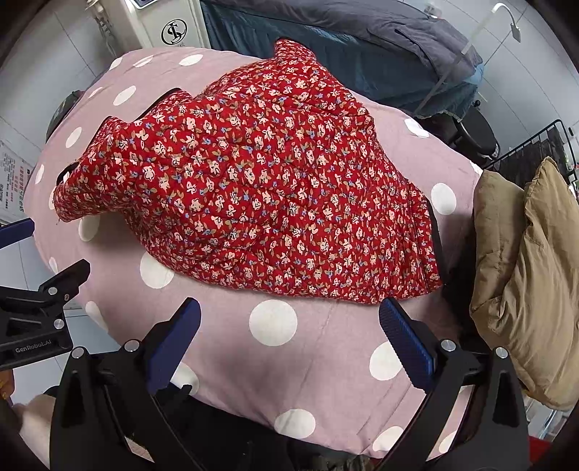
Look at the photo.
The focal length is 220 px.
Which is more close to camera, the point at (305, 192) or the point at (444, 305)?
point at (305, 192)
Checking: how far is the point at (360, 272) from my camera right now (mm)? Just the number.
277
what is distance of the point at (383, 270) to the camera
Use mm. Just the number.
279
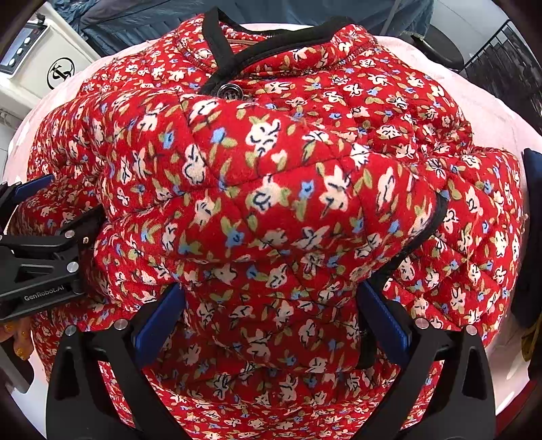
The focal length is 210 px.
Which is more close to camera, the point at (371, 300) or the point at (399, 353)?
point at (399, 353)
Checking: how far is the point at (385, 347) from my camera right now (mm)? Just the number.
69
what is distance of the point at (421, 332) to the camera
Use mm. Just the number.
56
